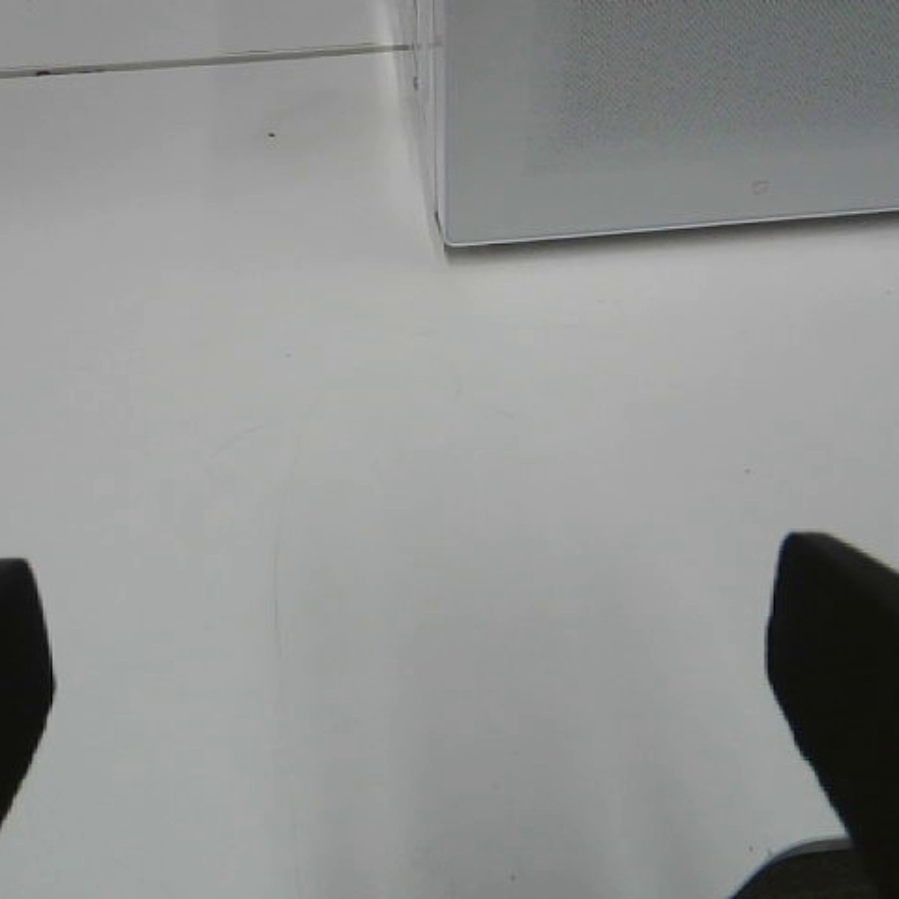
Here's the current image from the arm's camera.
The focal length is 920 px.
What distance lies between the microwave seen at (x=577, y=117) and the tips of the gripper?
42.0 centimetres
